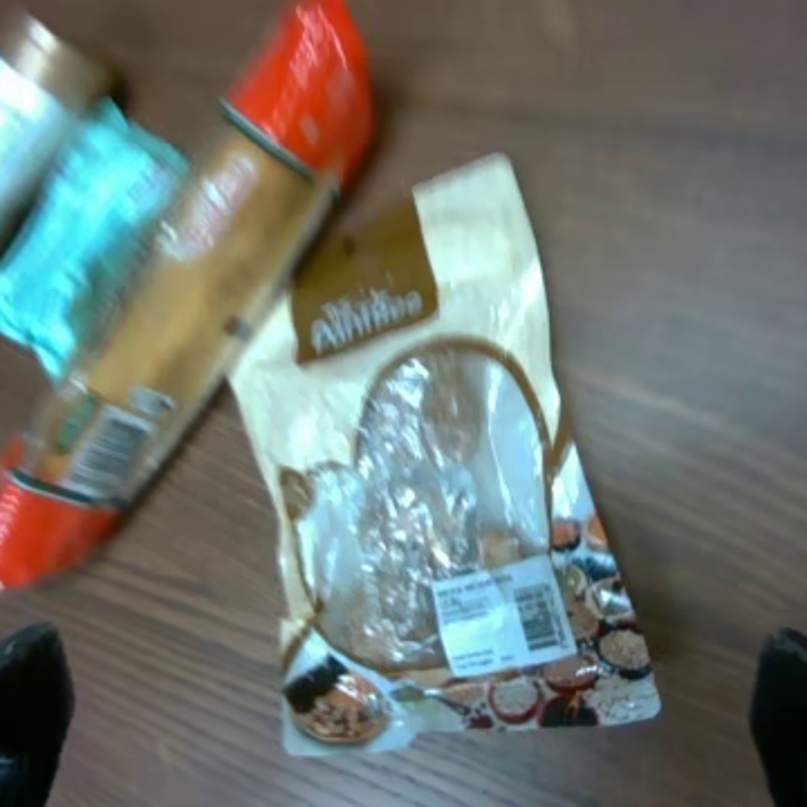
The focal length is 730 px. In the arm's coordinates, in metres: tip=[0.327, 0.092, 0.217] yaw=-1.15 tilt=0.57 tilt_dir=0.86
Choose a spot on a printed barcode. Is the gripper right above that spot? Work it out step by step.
Printed barcode: at (532, 597)
Going straight down, the gripper lands at: (545, 528)
Gap right in the image ≈ -0.005 m
Gap up in the image ≈ -0.026 m
Image right, in the arm's axes = (cos(yaw), sin(yaw)) = (cos(-1.15), sin(-1.15)) = (0.408, -0.913)
Image up, in the arm's axes = (-sin(yaw), cos(yaw)) = (0.913, 0.408)
Move = gap right * image right + gap up * image up = -0.005 * (0.408, -0.913) + (-0.026) * (0.913, 0.408) = (-0.026, -0.006) m
Goal = tip + move = (0.327, 0.092) + (-0.026, -0.006) = (0.301, 0.086) m
Distance to move = sqrt((-0.026)^2 + (-0.006)^2) = 0.027 m
Lined up (within 0.02 m)? 0.027 >= 0.02, so no
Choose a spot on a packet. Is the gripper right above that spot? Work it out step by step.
Packet: at (462, 628)
Going straight down, the gripper lands at: (545, 528)
Gap right in the image ≈ -0.031 m
Gap up in the image ≈ -0.039 m
Image right, in the arm's axes = (cos(yaw), sin(yaw)) = (cos(-1.15), sin(-1.15)) = (0.408, -0.913)
Image up, in the arm's axes = (-sin(yaw), cos(yaw)) = (0.913, 0.408)
Move = gap right * image right + gap up * image up = -0.031 * (0.408, -0.913) + (-0.039) * (0.913, 0.408) = (-0.048, 0.012) m
Goal = tip + move = (0.327, 0.092) + (-0.048, 0.012) = (0.279, 0.104) m
Distance to move = sqrt((-0.048)^2 + 0.012^2) = 0.049 m
Lined up (within 0.02 m)? 0.049 >= 0.02, so no
